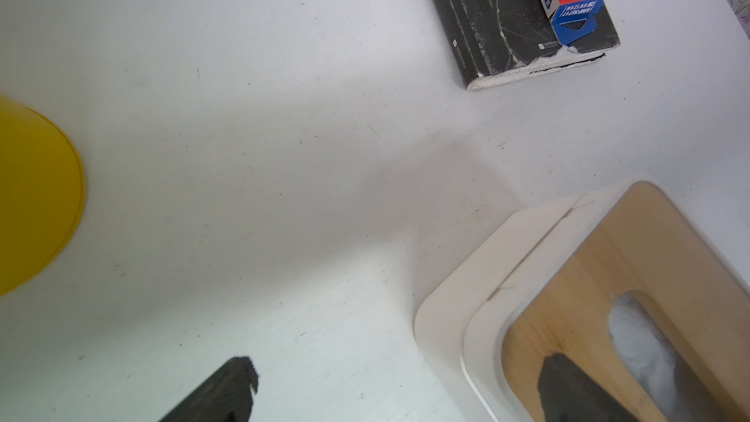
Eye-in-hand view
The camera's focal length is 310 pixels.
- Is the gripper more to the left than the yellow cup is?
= No
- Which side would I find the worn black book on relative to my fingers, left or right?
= right
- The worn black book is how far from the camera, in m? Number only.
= 0.228
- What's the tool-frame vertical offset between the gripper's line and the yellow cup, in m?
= 0.036 up
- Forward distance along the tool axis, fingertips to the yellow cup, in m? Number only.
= 0.051
